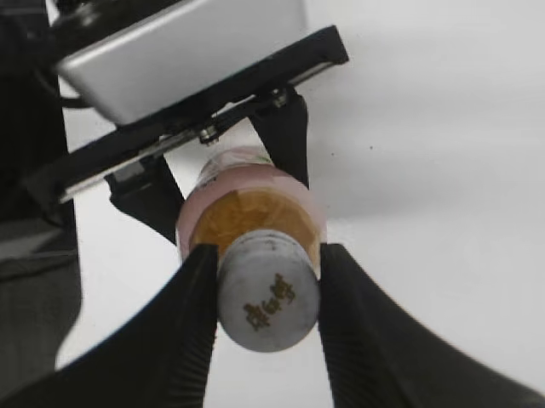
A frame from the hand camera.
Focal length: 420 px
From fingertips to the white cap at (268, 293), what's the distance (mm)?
20 mm.
